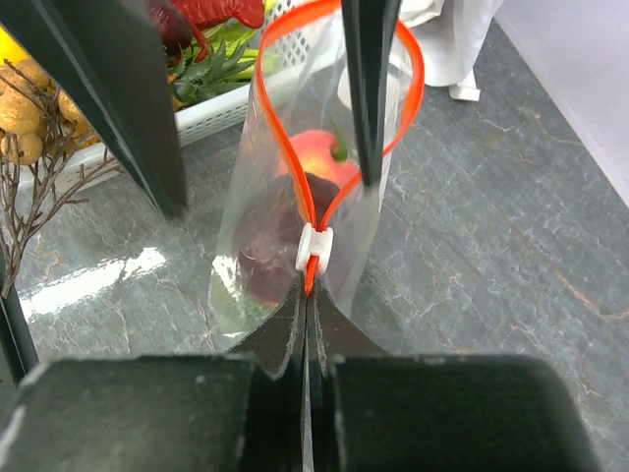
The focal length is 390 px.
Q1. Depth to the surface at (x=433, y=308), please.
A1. Depth: 41.9 centimetres.

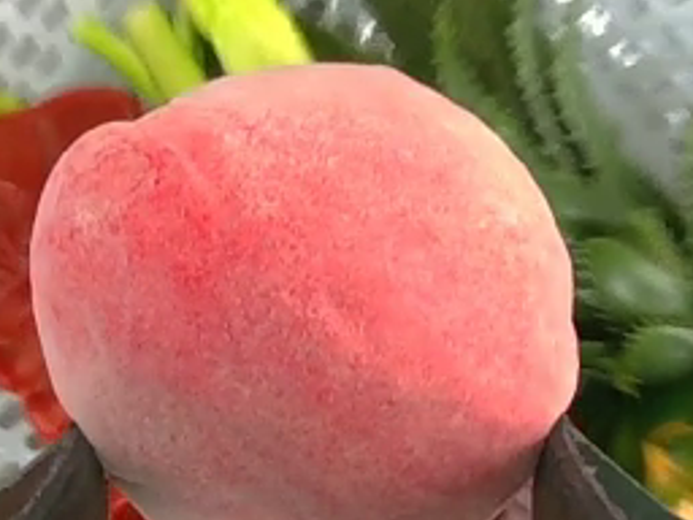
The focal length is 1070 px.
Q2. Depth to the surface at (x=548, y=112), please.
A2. Depth: 22.3 centimetres.

